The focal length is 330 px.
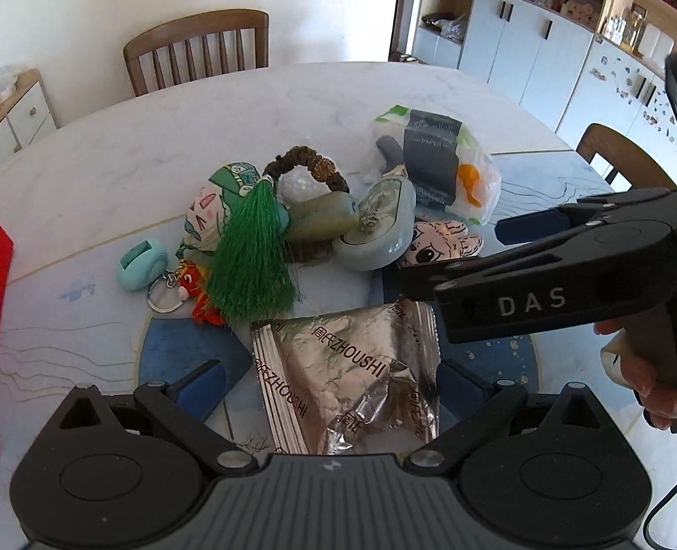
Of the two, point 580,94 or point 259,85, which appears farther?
point 580,94

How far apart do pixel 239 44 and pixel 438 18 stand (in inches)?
89.58

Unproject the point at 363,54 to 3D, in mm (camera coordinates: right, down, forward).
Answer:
(101, -870, 1084)

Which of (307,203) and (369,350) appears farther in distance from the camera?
(307,203)

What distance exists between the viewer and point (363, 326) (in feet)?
0.50

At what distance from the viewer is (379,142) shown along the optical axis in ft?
0.82

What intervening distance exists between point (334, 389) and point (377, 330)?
0.04 metres

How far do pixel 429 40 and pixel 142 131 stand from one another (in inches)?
110.50

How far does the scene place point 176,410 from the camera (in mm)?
74

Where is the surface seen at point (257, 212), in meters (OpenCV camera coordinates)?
(-0.043, -0.033, 0.170)

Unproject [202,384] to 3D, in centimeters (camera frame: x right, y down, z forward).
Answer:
(-5.1, 4.1, 11.2)

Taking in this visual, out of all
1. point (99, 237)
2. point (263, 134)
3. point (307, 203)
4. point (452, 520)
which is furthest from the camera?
point (263, 134)

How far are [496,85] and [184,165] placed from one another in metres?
2.36

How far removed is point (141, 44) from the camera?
0.64 meters

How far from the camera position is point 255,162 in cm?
27.1

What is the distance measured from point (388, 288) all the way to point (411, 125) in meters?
0.13

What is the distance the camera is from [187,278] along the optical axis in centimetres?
18.4

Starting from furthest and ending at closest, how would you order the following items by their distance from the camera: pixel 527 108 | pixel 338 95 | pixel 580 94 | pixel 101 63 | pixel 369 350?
pixel 527 108
pixel 580 94
pixel 101 63
pixel 338 95
pixel 369 350

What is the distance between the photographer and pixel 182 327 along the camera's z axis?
17.7cm

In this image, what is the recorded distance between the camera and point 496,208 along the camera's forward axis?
0.858ft

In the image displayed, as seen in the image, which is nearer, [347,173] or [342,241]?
[342,241]

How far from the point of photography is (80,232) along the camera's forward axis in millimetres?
215

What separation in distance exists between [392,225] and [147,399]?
0.510 ft
